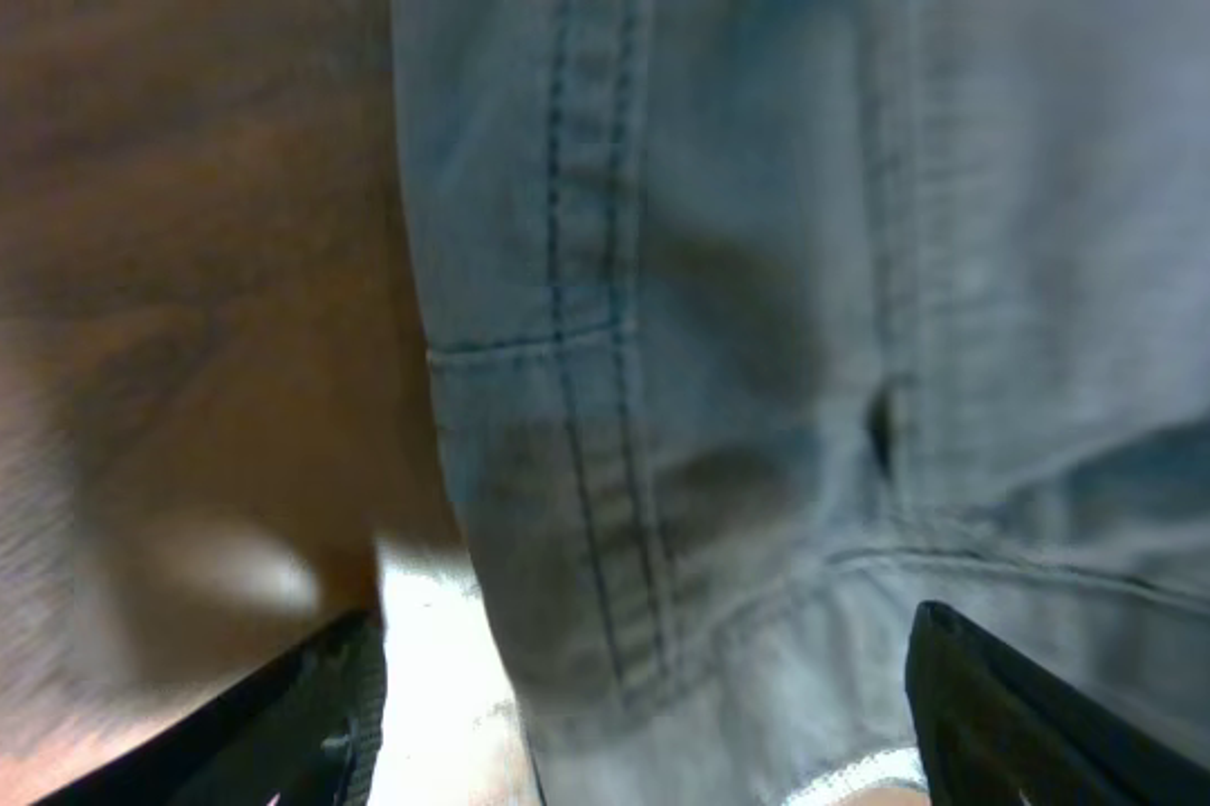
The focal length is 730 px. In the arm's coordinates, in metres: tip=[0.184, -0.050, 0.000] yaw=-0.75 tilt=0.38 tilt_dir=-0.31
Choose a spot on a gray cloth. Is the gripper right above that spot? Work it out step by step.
Gray cloth: at (888, 272)
Going straight down, the gripper lands at: (607, 610)
Error right in the picture ≈ 0.046 m
Error up in the picture ≈ 0.048 m
Picture right, in the arm's axes = (cos(yaw), sin(yaw)) = (cos(-0.75), sin(-0.75)) = (0.732, -0.682)
Picture up, in the arm's axes = (-sin(yaw), cos(yaw)) = (0.682, 0.732)
Move = error right × picture right + error up × picture up = 0.046 × (0.732, -0.682) + 0.048 × (0.682, 0.732) = (0.066, 0.004) m
Target = tip + move = (0.184, -0.050) + (0.066, 0.004) = (0.250, -0.046) m
Distance to move = √(0.066² + 0.004²) = 0.066 m
Lined up (within 0.02 m)? 0.066 ≥ 0.02, so no
